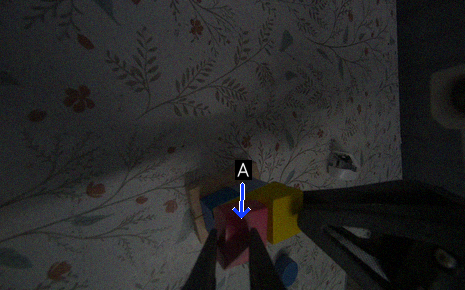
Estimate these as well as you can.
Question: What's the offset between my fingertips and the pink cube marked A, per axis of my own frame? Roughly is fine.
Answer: right 6mm; up 12mm; forward 5mm

